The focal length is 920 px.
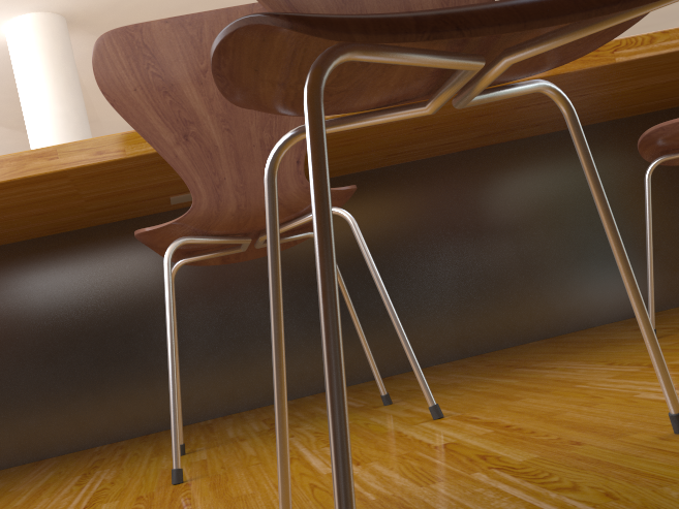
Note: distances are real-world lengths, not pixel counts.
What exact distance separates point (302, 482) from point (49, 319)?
4.58 ft

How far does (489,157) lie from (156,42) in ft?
4.42

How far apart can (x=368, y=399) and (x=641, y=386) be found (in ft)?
2.59

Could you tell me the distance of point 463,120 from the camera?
209 cm

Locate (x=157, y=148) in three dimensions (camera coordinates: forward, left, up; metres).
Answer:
(1.42, 0.28, 0.16)

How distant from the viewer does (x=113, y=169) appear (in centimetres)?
175

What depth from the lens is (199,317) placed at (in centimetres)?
238

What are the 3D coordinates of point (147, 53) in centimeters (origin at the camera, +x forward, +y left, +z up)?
(140, 29, 31)

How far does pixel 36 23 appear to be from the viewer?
6.33 metres

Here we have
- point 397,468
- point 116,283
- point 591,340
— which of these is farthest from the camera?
point 116,283

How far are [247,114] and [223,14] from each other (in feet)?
0.50

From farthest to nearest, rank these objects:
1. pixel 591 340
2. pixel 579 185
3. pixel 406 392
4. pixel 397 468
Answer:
pixel 579 185
pixel 591 340
pixel 406 392
pixel 397 468

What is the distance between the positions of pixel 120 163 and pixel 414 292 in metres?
1.03

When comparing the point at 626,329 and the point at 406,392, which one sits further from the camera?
the point at 626,329

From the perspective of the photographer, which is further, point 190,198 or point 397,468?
point 190,198

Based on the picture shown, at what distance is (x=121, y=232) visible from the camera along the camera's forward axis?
7.79ft

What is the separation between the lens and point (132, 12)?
6753 millimetres

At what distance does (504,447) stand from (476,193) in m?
1.55

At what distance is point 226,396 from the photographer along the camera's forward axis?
7.79 ft

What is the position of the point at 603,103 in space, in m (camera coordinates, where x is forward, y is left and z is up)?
(2.31, -0.65, 0.37)

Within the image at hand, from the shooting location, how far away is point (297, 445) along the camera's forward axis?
4.84 ft

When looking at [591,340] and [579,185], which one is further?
[579,185]

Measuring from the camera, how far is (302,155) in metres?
1.46
